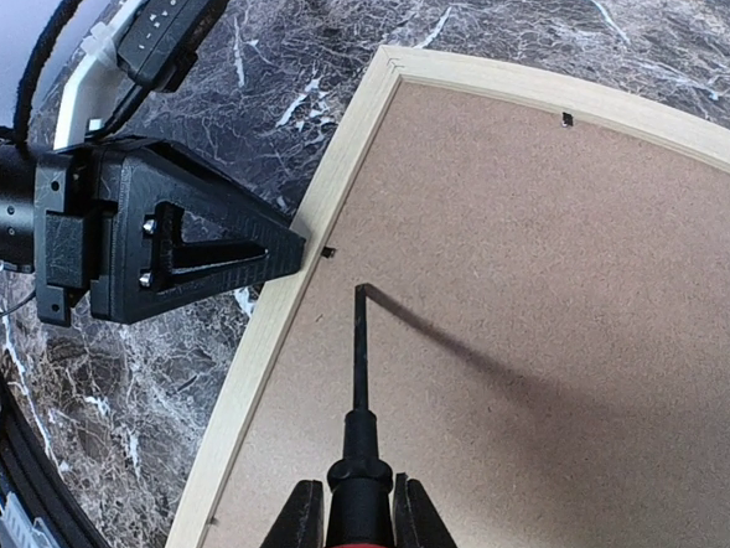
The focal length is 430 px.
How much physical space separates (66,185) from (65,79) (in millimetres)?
434

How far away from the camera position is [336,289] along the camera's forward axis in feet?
0.59

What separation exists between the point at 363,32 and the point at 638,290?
0.695 ft

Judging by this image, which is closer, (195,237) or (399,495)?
(399,495)

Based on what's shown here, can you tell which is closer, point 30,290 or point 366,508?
point 366,508

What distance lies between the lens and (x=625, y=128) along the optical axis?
0.492 feet

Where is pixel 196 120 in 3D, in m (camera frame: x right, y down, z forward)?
(-0.117, -0.107, 0.267)

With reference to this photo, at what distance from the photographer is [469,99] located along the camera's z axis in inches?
7.07

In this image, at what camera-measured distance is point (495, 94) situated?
0.572ft

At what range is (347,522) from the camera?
0.07 metres

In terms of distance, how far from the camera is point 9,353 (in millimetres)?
298

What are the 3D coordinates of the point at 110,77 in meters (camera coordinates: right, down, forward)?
(-0.101, -0.080, 0.137)

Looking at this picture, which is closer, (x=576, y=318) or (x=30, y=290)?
(x=576, y=318)

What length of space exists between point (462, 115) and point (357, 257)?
7.9 centimetres

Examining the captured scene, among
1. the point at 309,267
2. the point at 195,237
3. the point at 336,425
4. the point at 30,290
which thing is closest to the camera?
the point at 336,425

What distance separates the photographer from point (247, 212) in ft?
0.53

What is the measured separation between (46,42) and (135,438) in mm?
219

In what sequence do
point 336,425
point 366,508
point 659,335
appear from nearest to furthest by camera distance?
point 366,508 < point 659,335 < point 336,425

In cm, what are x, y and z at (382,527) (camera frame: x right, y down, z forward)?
(0.3, 4.7, 6.9)

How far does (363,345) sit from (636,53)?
20.7cm

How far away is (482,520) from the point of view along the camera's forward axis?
13.6 centimetres

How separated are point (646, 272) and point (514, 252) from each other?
53 millimetres

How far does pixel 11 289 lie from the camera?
12.54 inches
